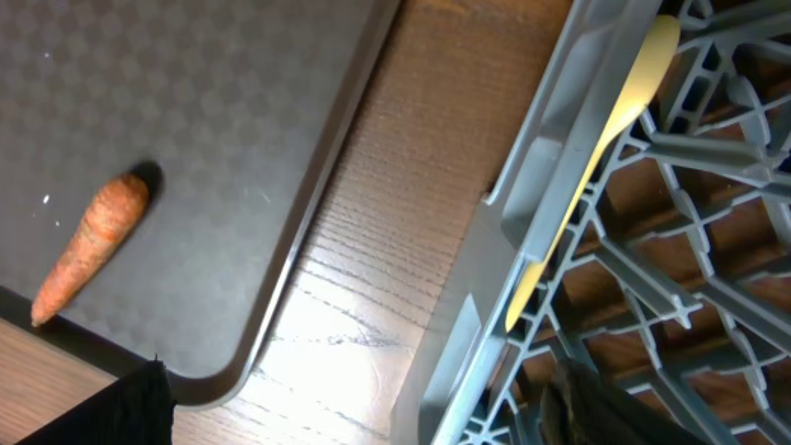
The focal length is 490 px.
If you stood in front of the camera, facing it, which way, right or left, would you turn your head to look straight at the orange carrot?
right
If the orange carrot were pushed to the left in the image, would it end up nearer the photo's centre?
no
